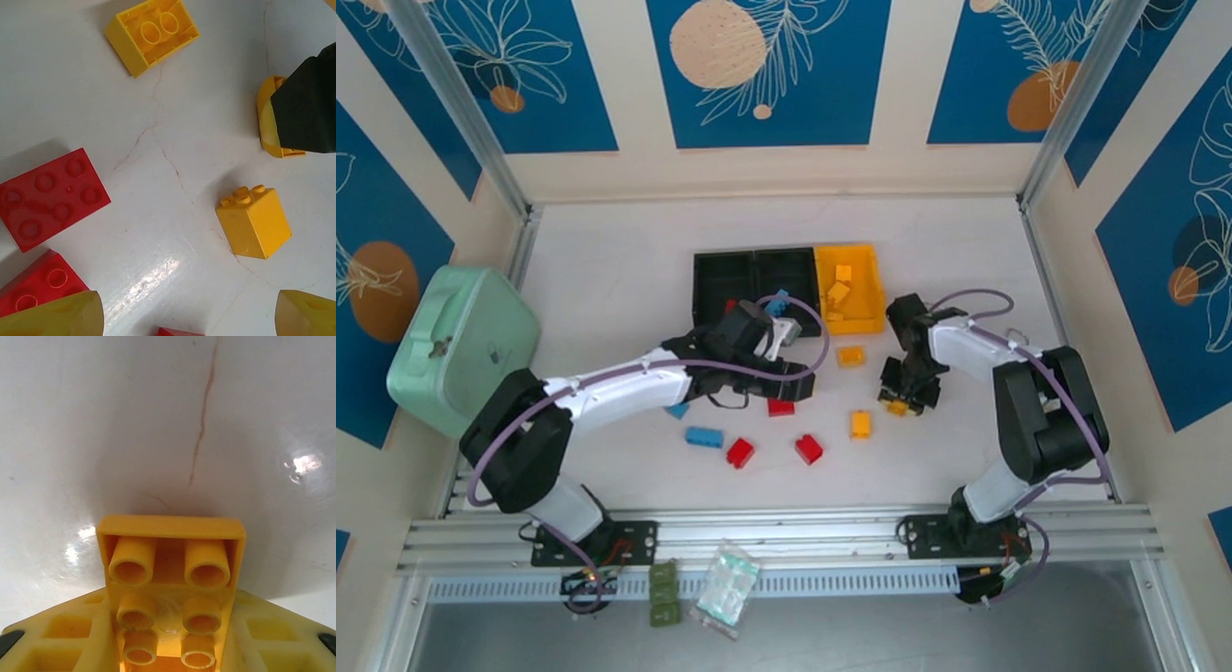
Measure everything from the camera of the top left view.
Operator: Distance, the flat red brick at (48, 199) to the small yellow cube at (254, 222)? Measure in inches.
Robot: ~4.9 inches
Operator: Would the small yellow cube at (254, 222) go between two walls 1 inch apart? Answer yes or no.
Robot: No
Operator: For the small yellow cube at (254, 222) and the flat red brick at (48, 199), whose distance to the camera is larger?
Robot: The small yellow cube
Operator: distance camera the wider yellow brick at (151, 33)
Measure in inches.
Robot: ~7.2 inches
